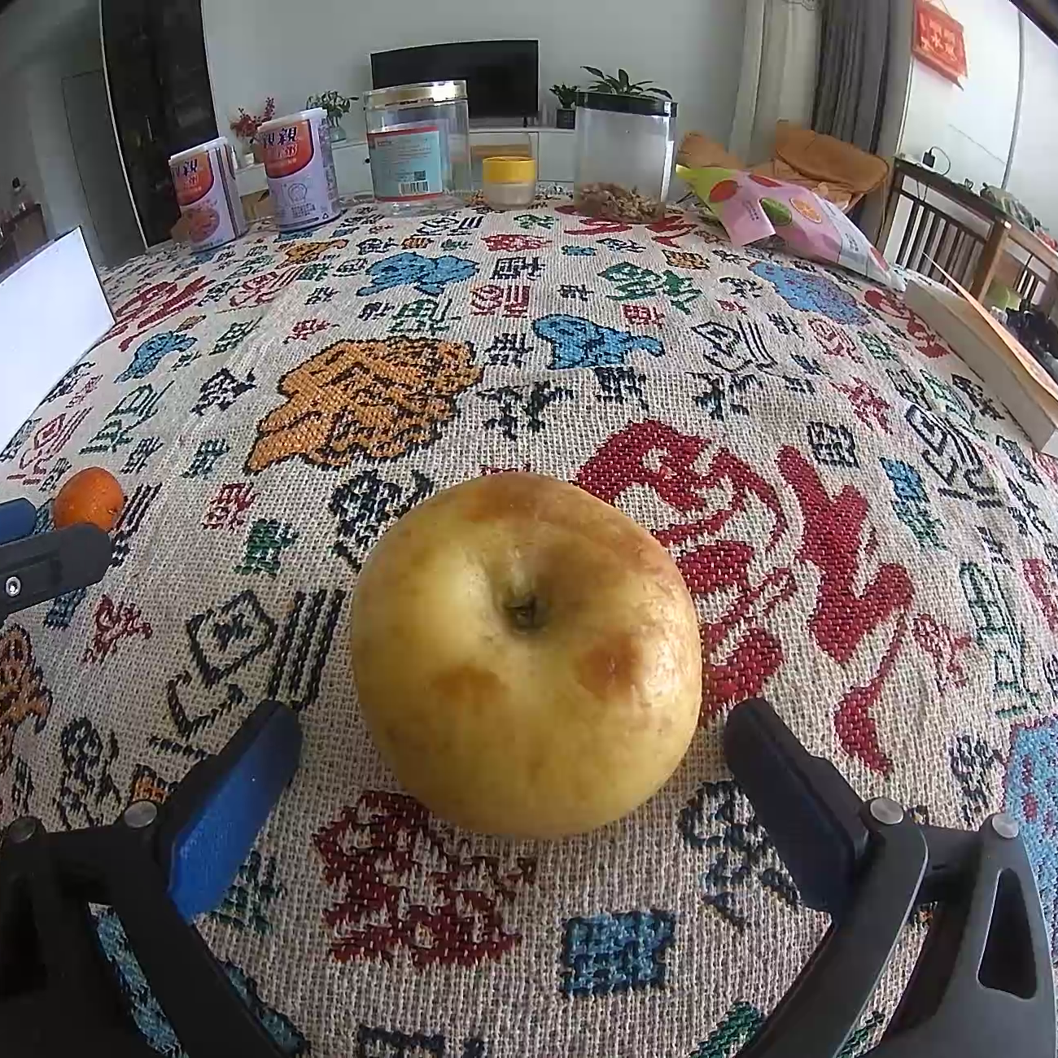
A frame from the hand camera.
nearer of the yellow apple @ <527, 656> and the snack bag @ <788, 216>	The yellow apple
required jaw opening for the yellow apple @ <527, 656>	6.2 cm
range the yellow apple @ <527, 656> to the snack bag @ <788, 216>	41.8 cm
